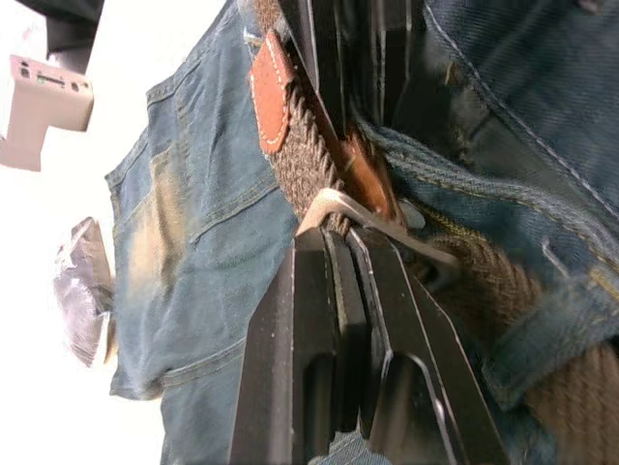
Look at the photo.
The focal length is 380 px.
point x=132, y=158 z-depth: 46.1cm
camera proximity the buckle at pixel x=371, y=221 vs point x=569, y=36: the buckle at pixel x=371, y=221
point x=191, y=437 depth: 27.0cm
